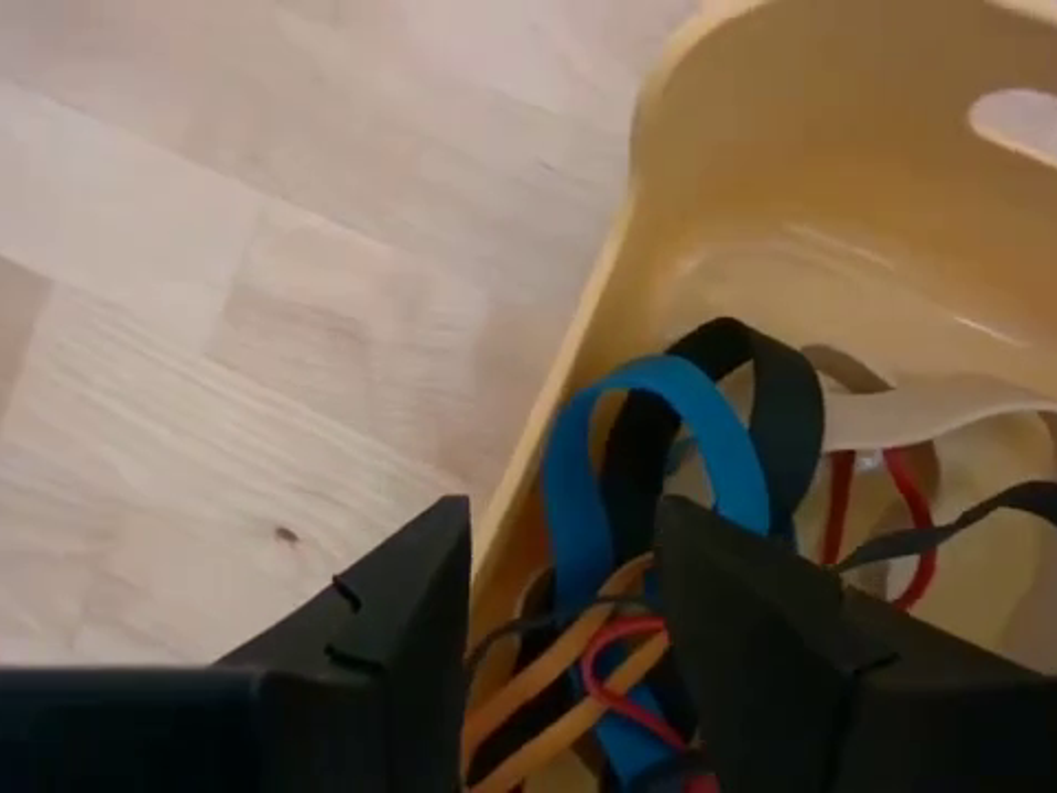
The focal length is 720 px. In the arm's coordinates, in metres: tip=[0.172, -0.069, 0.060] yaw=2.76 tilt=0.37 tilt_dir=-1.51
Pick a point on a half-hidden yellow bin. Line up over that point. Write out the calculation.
Half-hidden yellow bin: at (906, 241)
Going straight down, the gripper lands at: (571, 489)
Offset right in the picture ~ 0.070 m
Offset up in the picture ~ 0.053 m
Picture right, in the arm's axes = (cos(yaw), sin(yaw)) = (cos(2.76), sin(2.76)) = (-0.928, 0.372)
Picture up, in the arm's axes = (-sin(yaw), cos(yaw)) = (-0.372, -0.928)
Move = offset right * picture right + offset up * picture up = 0.070 * (-0.928, 0.372) + 0.053 * (-0.372, -0.928) = (-0.085, -0.023) m
New position = tip + move = (0.172, -0.069) + (-0.085, -0.023) = (0.087, -0.092) m
Length of the move = sqrt((-0.085)**2 + (-0.023)**2) = 0.088 m
Lined up before the move (within 0.02 m)? 0.088 >= 0.02, so no
